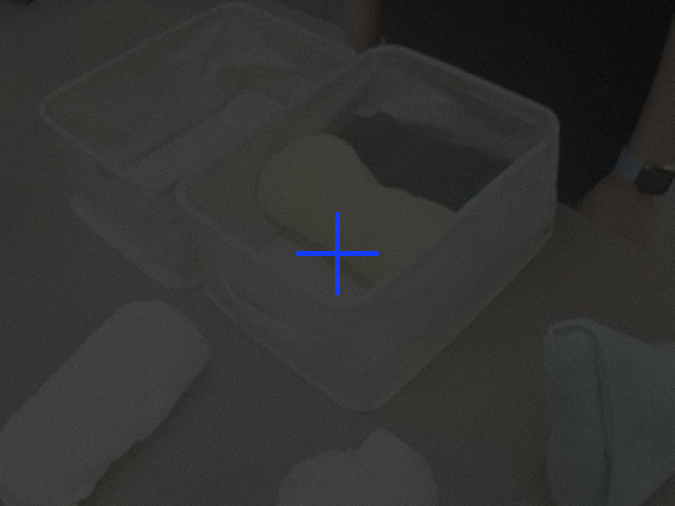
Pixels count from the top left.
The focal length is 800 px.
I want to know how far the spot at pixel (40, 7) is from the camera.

3.073 m

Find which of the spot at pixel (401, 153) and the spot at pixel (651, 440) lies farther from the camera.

the spot at pixel (401, 153)

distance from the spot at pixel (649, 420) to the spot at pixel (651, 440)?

0.021 m

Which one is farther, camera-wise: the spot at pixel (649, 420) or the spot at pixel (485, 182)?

the spot at pixel (485, 182)

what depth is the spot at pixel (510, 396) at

0.651 m

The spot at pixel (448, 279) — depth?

0.629 m

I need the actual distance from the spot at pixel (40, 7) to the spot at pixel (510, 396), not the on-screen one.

3.003 m

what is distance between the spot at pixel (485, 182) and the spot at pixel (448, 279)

0.142 m

